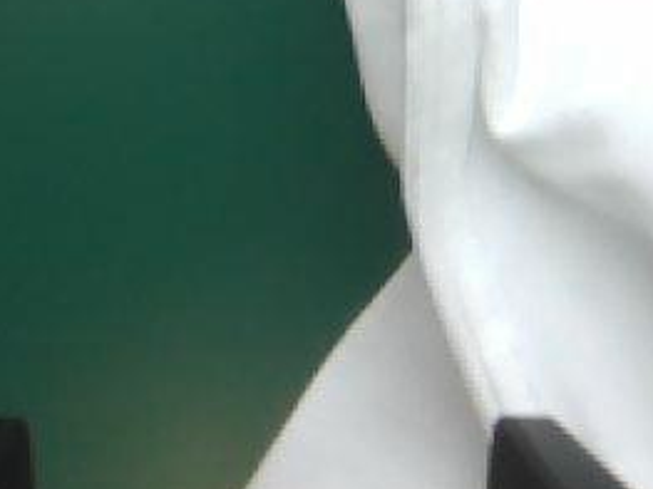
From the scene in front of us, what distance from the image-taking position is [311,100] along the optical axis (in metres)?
0.223

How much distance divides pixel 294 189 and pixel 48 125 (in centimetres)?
5.2

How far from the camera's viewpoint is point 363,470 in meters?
0.218

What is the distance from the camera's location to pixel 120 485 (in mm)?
232

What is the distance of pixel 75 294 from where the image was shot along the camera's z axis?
236mm

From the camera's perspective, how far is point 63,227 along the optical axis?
23.6 cm

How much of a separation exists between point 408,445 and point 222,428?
3.5cm

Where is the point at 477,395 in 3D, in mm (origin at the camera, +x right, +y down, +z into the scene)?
(25, 25, 208)

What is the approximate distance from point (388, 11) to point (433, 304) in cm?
5.2

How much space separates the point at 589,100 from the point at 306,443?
78mm

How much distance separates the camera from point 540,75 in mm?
203

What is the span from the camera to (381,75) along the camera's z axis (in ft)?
0.702

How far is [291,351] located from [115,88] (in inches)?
2.41

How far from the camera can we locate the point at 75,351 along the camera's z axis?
236mm

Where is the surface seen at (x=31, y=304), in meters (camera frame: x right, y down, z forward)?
(-0.058, 0.012, 0.238)

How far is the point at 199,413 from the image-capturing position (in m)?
0.228

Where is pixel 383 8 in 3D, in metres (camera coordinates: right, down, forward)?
(0.010, -0.041, 0.213)
